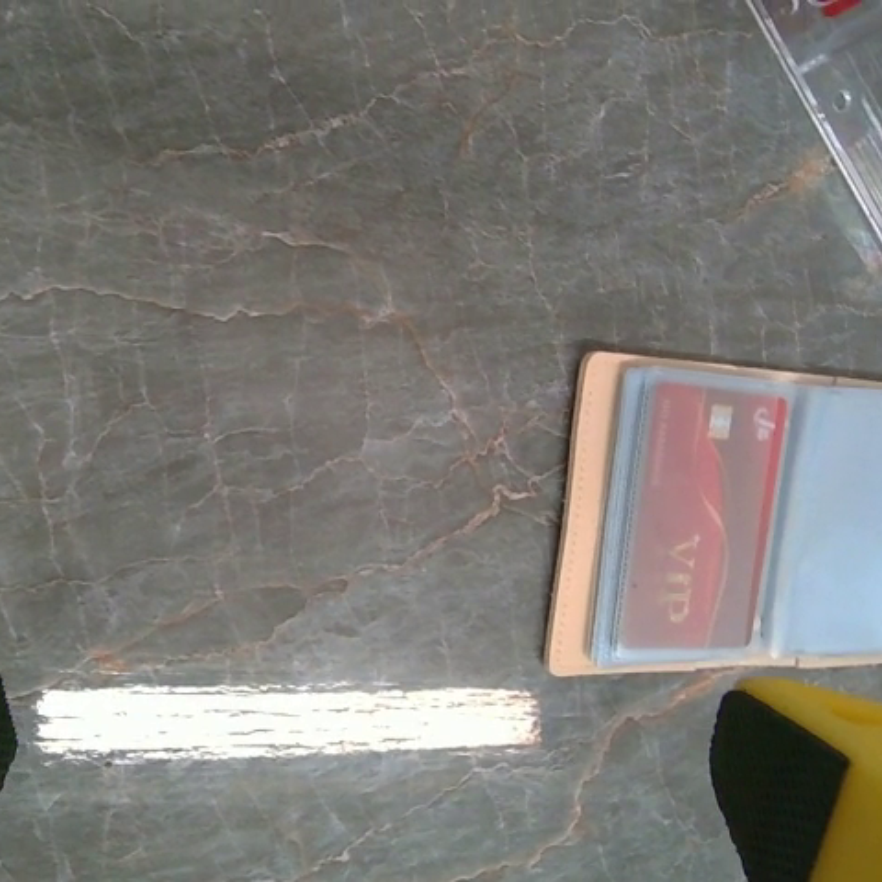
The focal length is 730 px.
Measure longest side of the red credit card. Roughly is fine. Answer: Approximately 86 mm.
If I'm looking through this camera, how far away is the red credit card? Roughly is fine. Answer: Approximately 234 mm.
